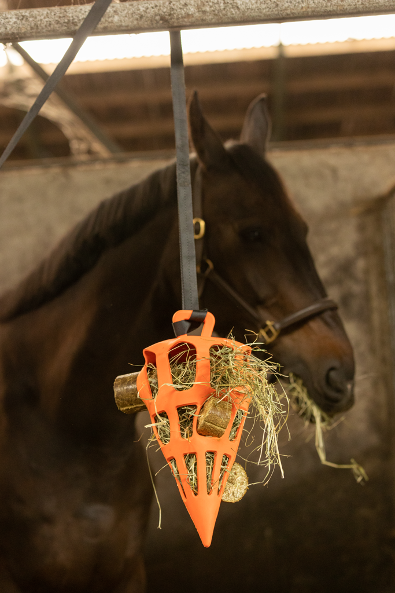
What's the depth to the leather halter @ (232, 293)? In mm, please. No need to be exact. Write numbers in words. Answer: one thousand one hundred four millimetres
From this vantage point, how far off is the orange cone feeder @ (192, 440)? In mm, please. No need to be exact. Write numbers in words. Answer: six hundred seventy-four millimetres
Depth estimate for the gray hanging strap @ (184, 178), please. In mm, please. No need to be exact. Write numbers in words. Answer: eight hundred fifty-five millimetres
